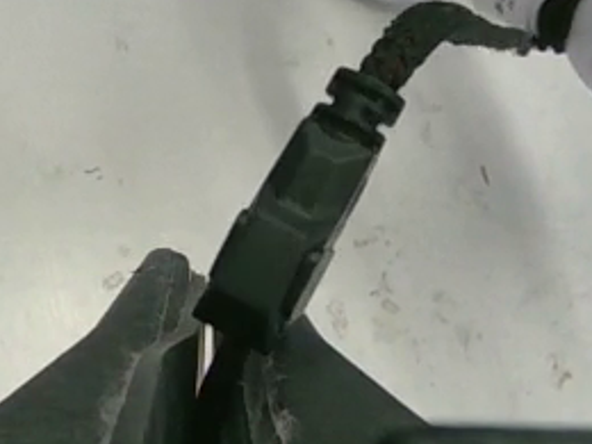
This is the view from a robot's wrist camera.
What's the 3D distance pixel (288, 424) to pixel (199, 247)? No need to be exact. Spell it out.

forty-six centimetres

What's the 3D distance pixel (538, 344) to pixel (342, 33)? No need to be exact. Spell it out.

twenty-two centimetres

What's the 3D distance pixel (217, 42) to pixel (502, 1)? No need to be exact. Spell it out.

twenty-one centimetres

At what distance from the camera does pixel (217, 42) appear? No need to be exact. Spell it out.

fifty-nine centimetres

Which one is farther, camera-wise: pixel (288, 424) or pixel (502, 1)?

pixel (502, 1)

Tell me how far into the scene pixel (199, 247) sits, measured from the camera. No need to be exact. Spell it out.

fifty-three centimetres

